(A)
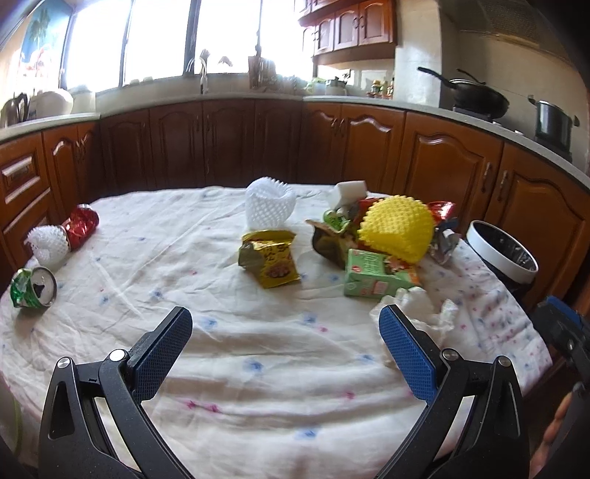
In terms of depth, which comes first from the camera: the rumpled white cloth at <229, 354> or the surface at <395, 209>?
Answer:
rumpled white cloth at <229, 354>
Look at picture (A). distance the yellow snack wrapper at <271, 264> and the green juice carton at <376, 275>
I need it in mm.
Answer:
111
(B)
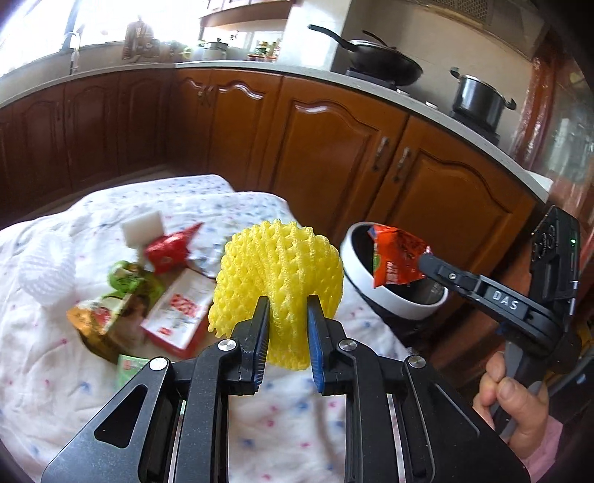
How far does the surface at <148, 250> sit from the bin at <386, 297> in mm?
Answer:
282
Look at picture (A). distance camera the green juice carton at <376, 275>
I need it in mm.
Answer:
222
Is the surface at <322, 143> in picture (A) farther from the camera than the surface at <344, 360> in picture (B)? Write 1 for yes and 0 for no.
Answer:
1
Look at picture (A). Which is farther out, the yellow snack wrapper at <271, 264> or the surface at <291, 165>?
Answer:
surface at <291, 165>
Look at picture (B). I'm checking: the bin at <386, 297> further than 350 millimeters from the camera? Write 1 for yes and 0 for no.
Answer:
0
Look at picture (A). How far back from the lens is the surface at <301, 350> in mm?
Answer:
177
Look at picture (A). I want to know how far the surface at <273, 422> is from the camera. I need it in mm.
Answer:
123
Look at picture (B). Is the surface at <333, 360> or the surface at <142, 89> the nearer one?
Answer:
surface at <333, 360>
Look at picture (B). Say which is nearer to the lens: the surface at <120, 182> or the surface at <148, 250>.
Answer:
surface at <148, 250>
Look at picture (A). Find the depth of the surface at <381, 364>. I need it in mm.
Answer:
163
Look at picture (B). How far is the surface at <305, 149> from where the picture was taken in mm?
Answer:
733
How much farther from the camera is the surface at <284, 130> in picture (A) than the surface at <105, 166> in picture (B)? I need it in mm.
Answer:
476
